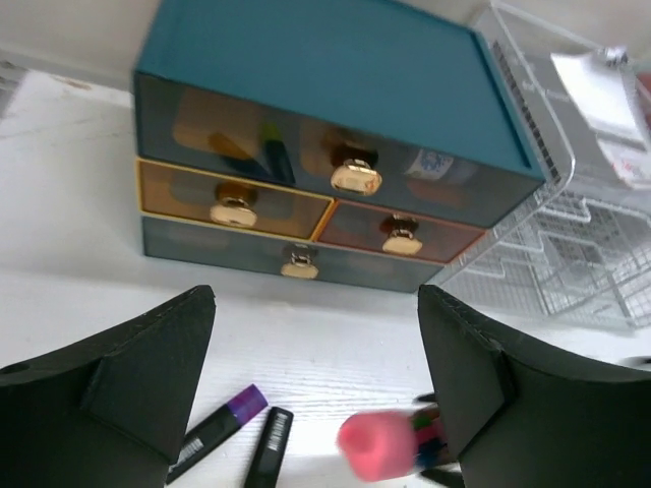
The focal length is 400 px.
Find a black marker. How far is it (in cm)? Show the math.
Pixel: (267, 447)
Edges: (257, 446), (284, 454)
Apparent span = √((284 − 257)² + (454 − 446)²) = 28 px
Actual span ≈ 2.6 cm
Depth = focal length × actual span / apparent span = 400 × 2.6 / 28 = 37.1 cm
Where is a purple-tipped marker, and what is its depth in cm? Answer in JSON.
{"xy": [219, 427], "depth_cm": 35.0}
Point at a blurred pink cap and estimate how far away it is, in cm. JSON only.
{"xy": [378, 453], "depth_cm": 24.2}
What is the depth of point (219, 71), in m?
0.267
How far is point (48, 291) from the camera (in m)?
0.373
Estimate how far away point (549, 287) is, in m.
0.616
